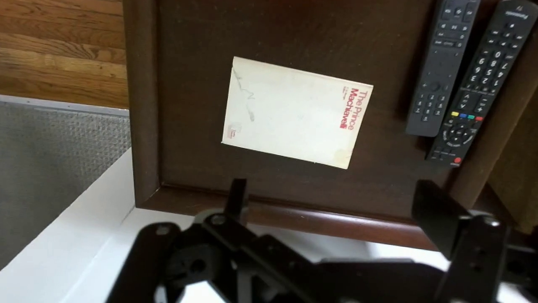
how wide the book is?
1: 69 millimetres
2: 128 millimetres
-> 2: 128 millimetres
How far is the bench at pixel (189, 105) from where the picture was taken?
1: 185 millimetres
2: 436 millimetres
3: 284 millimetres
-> 2: 436 millimetres
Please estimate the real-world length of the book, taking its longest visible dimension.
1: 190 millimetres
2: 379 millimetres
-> 1: 190 millimetres
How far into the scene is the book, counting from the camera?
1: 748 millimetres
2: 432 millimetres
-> 2: 432 millimetres
